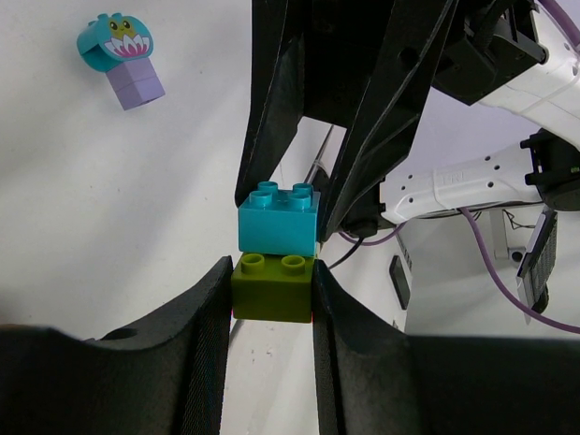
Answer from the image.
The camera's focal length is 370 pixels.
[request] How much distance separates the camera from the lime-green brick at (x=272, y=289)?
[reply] 13.4 cm or so.
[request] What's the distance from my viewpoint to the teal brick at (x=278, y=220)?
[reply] It's about 14.3 cm away.
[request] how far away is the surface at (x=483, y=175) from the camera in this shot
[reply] About 44.7 cm.
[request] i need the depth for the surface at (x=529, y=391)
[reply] Maybe 3.1 cm.
